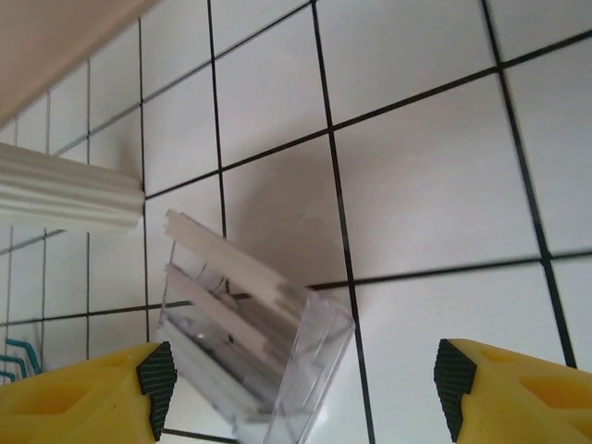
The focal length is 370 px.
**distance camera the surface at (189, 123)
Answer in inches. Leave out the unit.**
12.6

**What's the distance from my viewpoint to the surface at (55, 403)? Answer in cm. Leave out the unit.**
7.1

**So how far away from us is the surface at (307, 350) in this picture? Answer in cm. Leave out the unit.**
18.4

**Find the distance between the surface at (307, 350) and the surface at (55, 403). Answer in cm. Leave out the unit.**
12.8

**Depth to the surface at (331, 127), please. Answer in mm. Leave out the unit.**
239

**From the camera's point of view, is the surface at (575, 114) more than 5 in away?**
yep

